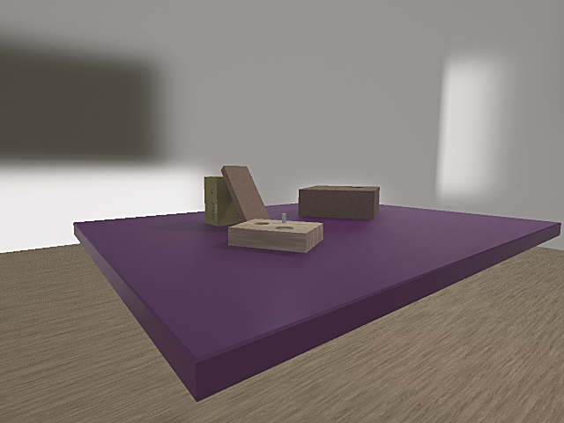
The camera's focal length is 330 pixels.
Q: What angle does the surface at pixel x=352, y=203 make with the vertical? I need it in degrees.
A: 0°
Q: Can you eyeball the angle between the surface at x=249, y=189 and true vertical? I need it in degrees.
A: 38°
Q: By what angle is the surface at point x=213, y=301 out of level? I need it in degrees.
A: 0°
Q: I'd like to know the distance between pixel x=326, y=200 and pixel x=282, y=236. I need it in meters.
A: 0.342 m
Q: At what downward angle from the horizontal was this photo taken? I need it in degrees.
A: 8°
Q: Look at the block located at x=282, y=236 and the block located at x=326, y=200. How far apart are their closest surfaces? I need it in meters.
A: 0.245 m
